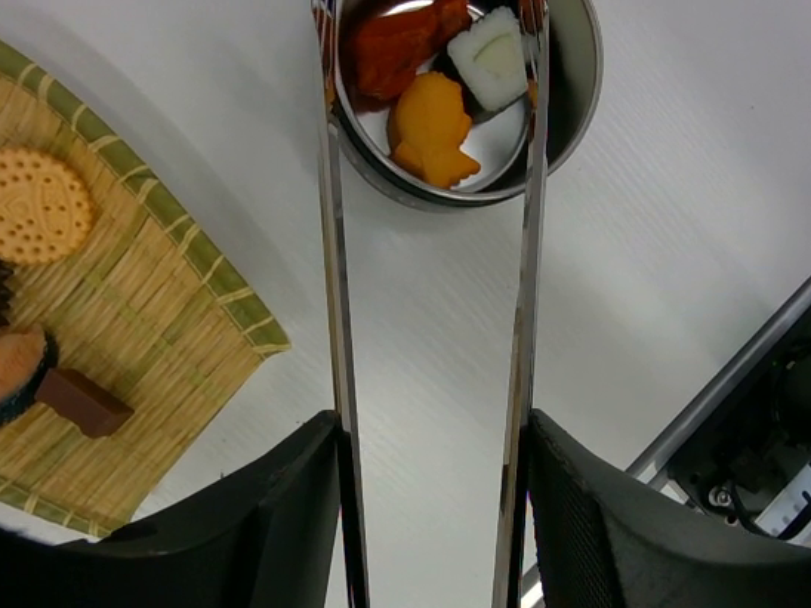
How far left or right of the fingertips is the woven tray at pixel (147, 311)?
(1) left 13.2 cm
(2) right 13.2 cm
1
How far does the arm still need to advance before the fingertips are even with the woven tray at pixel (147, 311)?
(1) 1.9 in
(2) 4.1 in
2
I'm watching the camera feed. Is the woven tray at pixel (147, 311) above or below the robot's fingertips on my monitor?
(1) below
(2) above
2
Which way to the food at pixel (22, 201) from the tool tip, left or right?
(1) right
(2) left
2
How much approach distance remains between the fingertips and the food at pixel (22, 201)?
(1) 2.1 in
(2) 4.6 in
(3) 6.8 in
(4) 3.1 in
2
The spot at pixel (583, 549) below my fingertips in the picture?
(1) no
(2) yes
2
